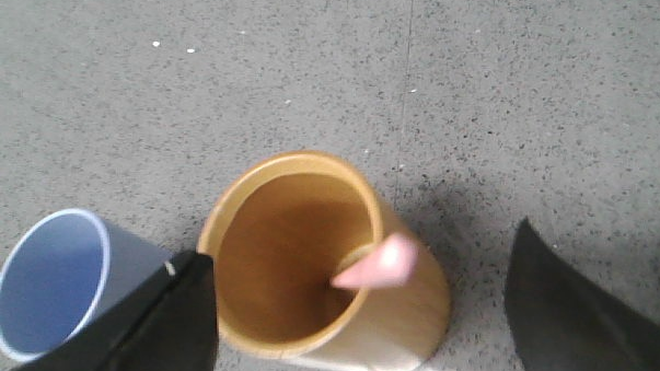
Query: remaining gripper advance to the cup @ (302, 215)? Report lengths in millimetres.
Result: 137 mm
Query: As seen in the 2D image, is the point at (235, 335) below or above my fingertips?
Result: below
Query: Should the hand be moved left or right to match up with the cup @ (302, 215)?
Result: left
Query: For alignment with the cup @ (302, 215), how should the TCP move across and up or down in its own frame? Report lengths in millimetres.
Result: left by 26 mm; down by 58 mm
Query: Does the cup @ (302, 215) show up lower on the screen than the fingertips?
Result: no
